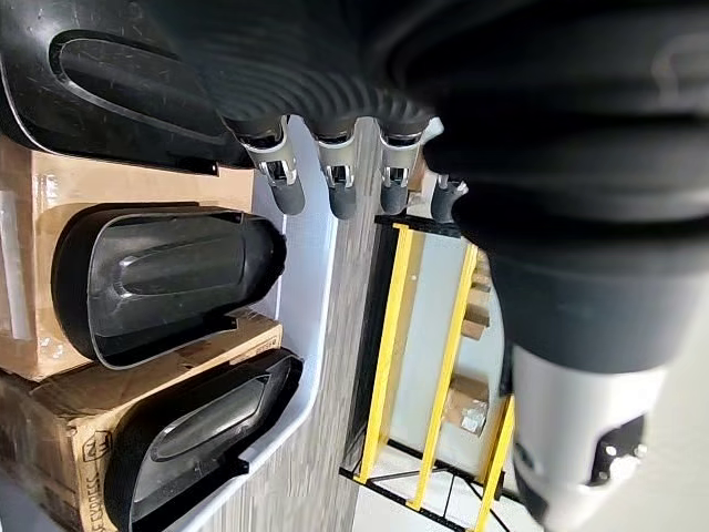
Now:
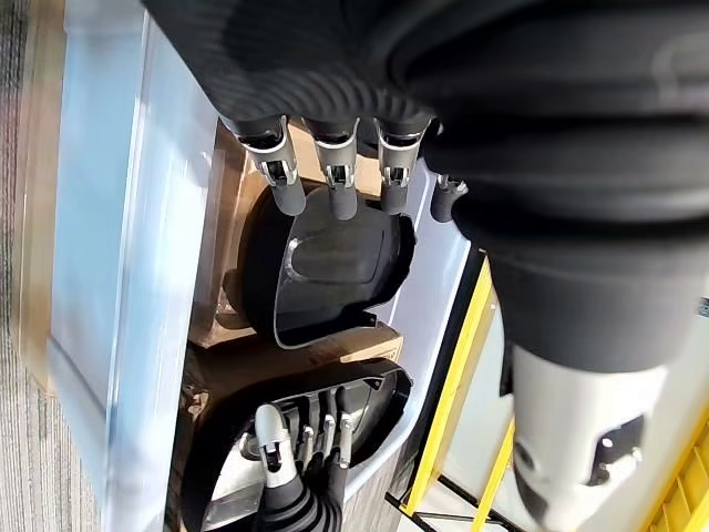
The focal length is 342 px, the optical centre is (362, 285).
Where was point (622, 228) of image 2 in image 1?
on the gripper
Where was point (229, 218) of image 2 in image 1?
[30, 257]
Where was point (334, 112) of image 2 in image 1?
on the gripper
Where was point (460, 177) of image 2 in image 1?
on the gripper
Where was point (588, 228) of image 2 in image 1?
on the gripper
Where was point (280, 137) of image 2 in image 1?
on the gripper
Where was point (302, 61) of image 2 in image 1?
on the gripper
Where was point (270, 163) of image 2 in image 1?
on the gripper
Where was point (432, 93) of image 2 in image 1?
on the gripper
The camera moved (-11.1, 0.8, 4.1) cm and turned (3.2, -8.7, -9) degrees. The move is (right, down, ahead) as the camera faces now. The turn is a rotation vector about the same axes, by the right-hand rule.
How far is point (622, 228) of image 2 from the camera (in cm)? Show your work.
Match in image 1: it moves with the camera, so can't triangulate
Depth by eye ≈ 4.8 cm
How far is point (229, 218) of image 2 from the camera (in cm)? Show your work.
Match in image 1: (30, 257)
Lens distortion: small
Corrected for the turn = (30, 257) rotated by (-3.2, 8.7, 9) degrees = (126, 237)
Disparity in x = 126 − 229 = -103 px
Pixels from centre = 126 − 362 = -236 px
Depth = (focal length × move right − pixels from centre × move ahead) / disparity = (342 × (-11.1) − (-236) × 4.1) / (-103) = (-3796.2 − (-967.6)) / (-103) = -2828.6 / (-103) = 27.5 cm
